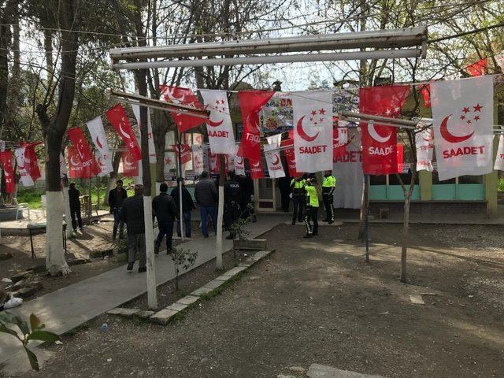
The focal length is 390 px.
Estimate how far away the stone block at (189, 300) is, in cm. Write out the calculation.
Opposite edges: (176, 302), (199, 297)
Actual size: about 38.1 cm
Apparent size = sqrt((199 - 176)^2 + (302 - 297)^2) = 24 px
Distance from the camera = focal length * actual size / apparent size = 390 * 38.1 / 24 = 619.1 cm
